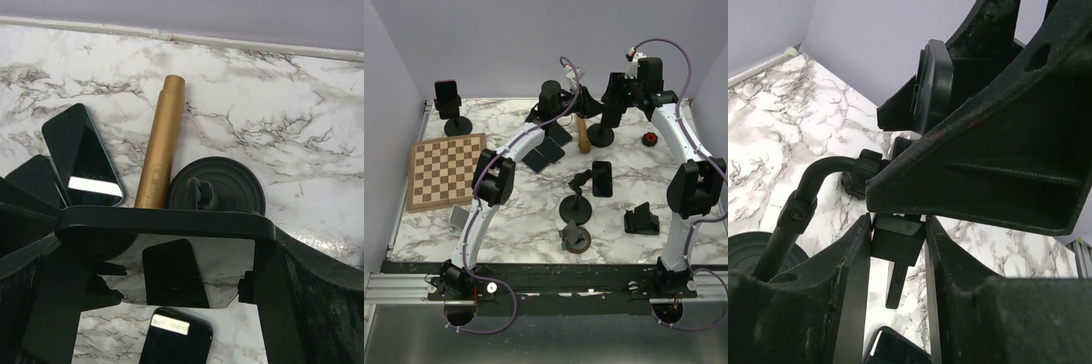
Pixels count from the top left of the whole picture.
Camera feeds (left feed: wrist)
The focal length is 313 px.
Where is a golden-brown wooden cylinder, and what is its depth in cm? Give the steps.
Position in the image: (159, 141)
Endpoints: (149, 140), (176, 146)
Size in the image = sqrt((176 - 149)^2 + (146 - 140)^2) = 28 px
Real size: about 3.3 cm
Distance = focal length * real size / size in the image = 313 * 3.3 / 28 = 36.9 cm
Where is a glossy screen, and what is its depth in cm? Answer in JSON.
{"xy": [182, 267], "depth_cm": 12.1}
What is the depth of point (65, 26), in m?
0.443
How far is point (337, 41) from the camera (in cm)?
35.6
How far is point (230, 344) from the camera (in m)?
0.337
